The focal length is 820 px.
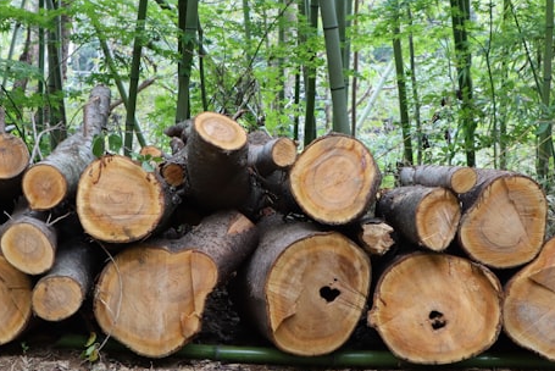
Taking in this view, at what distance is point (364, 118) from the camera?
28.6 ft

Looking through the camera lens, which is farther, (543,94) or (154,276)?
(543,94)

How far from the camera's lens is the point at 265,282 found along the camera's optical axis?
2509mm

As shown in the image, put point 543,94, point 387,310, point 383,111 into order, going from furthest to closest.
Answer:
1. point 383,111
2. point 543,94
3. point 387,310

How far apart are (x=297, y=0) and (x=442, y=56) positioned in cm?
133

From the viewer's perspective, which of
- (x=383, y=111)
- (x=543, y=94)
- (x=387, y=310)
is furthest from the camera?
(x=383, y=111)

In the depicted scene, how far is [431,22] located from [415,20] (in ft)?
2.04

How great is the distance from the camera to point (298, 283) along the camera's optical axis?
99.5 inches

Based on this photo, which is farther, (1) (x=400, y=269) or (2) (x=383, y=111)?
(2) (x=383, y=111)

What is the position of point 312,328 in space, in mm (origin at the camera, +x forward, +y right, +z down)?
(2547, 111, 445)

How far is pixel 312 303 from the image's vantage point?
8.31 ft

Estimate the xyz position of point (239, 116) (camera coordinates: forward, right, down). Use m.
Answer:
(3.90, -0.18, -0.33)

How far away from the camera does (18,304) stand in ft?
8.45

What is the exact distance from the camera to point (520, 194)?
262cm

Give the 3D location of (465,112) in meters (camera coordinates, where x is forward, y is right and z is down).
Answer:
(4.45, 1.03, -0.40)

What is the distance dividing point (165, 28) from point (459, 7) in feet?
5.82

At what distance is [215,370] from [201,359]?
82 mm

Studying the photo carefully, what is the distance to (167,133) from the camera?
123 inches

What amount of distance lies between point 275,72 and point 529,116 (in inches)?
55.5

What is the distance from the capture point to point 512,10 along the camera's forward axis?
4774 mm

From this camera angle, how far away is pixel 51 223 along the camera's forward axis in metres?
2.57

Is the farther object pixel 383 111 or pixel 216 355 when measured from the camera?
pixel 383 111

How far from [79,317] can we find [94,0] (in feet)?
5.48
